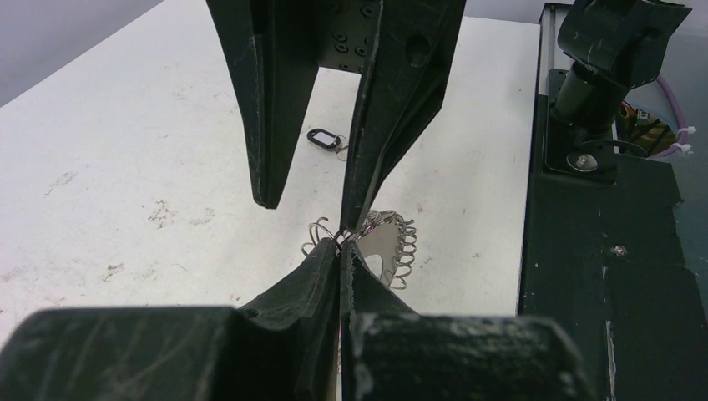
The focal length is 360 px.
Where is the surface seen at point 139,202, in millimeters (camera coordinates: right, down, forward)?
(-227, -3, 383)

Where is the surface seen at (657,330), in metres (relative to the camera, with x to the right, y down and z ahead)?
(0.235, 0.097, 0.275)

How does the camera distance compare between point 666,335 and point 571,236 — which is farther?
point 571,236

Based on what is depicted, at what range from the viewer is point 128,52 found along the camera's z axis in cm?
59.2

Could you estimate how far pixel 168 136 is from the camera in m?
0.45

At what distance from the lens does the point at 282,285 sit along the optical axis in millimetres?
94

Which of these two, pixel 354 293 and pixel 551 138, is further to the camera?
pixel 551 138

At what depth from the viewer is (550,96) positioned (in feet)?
1.49

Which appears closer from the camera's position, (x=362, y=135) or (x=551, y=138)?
(x=362, y=135)

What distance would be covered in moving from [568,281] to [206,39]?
627 mm

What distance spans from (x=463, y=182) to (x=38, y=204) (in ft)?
1.51

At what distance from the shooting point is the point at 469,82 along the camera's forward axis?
19.37 inches

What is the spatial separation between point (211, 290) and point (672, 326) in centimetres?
37.3

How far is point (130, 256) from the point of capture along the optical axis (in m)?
0.34

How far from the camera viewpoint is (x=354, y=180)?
0.470ft

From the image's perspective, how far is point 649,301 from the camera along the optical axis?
0.949ft

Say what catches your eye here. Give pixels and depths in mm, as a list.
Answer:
- black oblong tag [324, 139]: 430 mm
- black base plate [601, 276]: 304 mm

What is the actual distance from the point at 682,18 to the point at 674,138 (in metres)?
0.16
